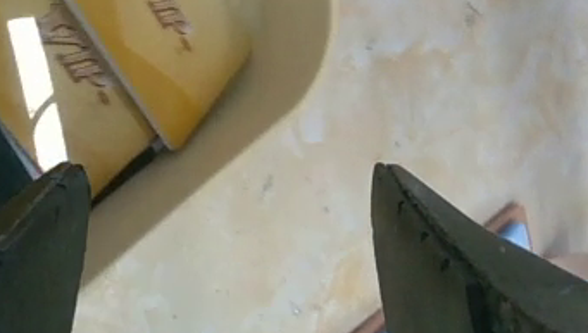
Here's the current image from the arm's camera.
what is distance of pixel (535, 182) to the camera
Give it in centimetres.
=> 40.3
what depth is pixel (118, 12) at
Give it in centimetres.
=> 20.6
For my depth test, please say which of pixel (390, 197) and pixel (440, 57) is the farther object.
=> pixel (440, 57)
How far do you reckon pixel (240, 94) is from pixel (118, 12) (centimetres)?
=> 5.1
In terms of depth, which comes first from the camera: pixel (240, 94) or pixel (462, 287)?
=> pixel (462, 287)
